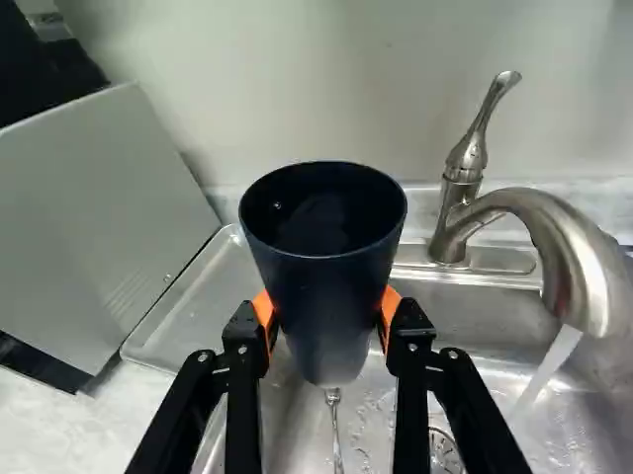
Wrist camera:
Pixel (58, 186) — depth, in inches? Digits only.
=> 11
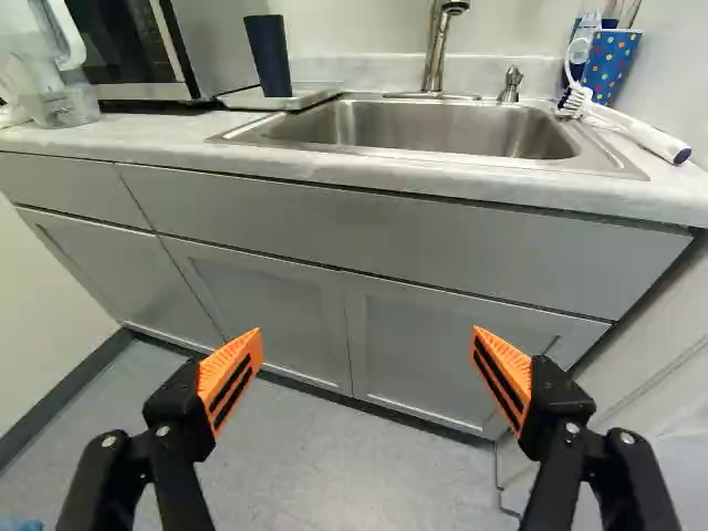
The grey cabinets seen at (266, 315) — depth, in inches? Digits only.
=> 28
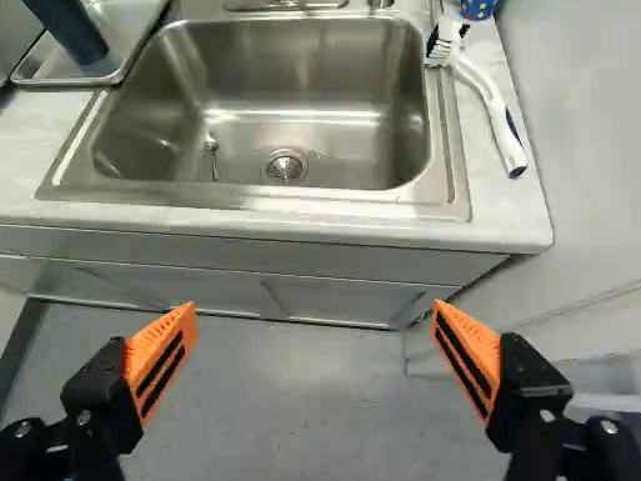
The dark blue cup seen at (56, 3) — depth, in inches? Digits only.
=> 19
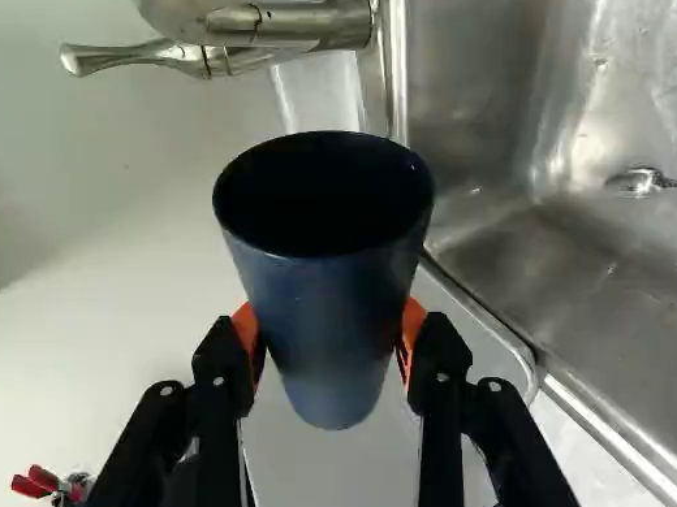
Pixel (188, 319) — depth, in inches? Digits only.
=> 21
